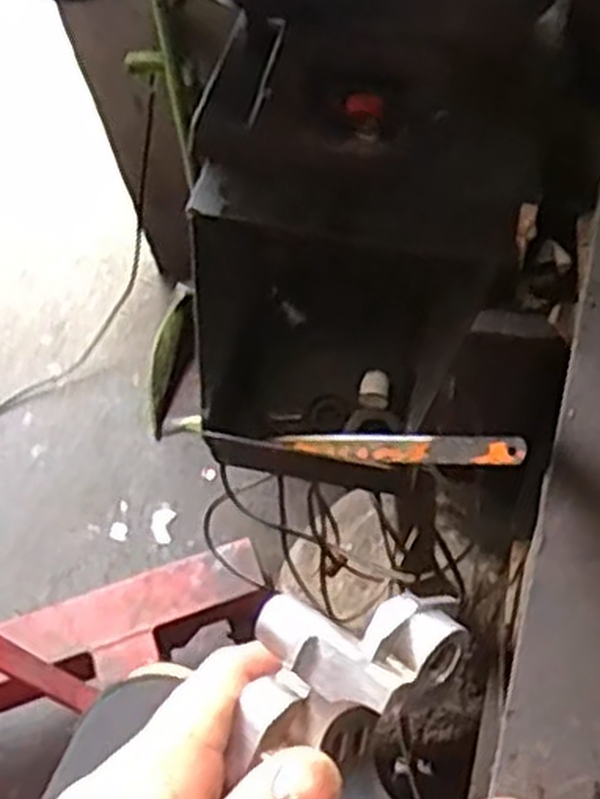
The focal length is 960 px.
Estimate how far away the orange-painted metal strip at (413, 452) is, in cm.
43.2
